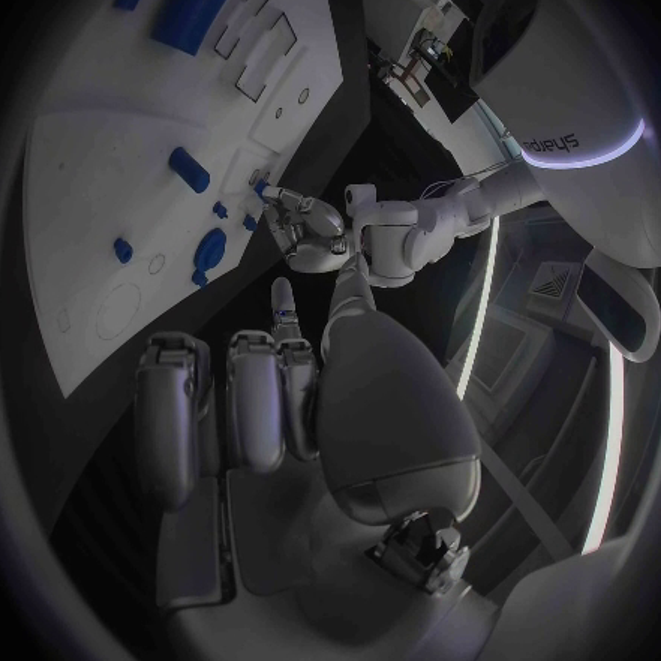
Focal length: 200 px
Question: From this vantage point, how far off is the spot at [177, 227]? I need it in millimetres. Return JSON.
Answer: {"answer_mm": 171}

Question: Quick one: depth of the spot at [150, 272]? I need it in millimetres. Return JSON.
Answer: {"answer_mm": 169}

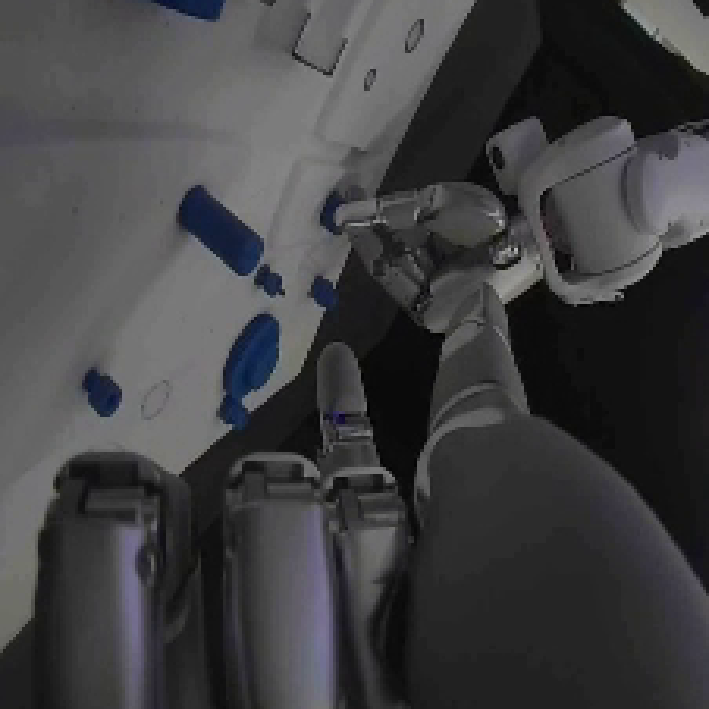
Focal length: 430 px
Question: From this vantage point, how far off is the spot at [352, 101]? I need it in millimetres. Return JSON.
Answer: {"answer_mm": 261}

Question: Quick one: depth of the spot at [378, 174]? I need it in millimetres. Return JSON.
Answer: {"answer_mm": 379}

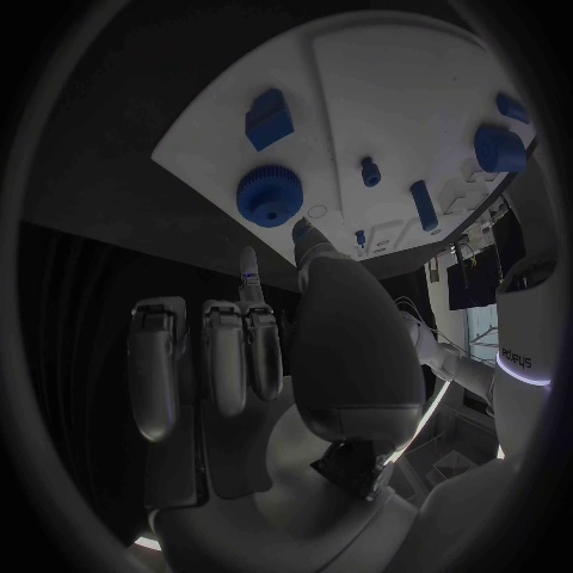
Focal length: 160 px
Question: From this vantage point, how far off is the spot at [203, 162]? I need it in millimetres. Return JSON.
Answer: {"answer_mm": 96}

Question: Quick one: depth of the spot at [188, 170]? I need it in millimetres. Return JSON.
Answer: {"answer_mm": 98}

